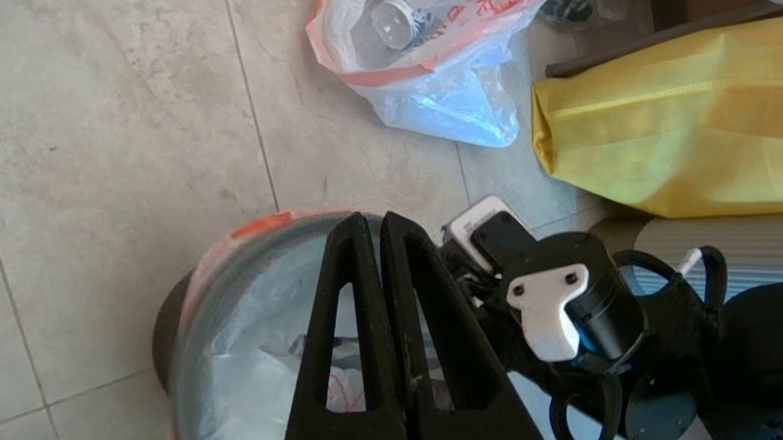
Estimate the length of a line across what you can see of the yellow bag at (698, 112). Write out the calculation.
Actual size ≈ 24.8 cm
Opposite edges: (685, 35), (716, 216)
Apparent size = sqrt((716 - 685)^2 + (216 - 35)^2) = 184 px
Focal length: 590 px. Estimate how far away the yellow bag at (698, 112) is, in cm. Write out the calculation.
Depth = focal length * actual size / apparent size = 590 * 24.8 / 184 = 79.5 cm
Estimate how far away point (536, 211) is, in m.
0.927
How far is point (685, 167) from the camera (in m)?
0.805
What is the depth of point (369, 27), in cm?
72.0
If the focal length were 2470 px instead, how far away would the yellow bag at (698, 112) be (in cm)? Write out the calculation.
Depth = focal length * actual size / apparent size = 2470 * 24.8 / 184 = 332.9 cm
